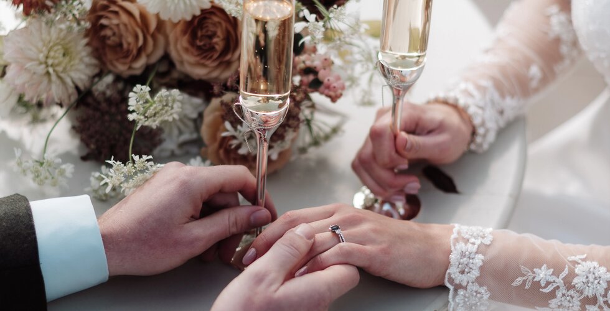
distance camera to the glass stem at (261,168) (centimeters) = 72.5
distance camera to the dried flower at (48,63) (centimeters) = 79.8
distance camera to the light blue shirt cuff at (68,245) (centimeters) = 68.3
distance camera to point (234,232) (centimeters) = 72.8
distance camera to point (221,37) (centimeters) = 80.3
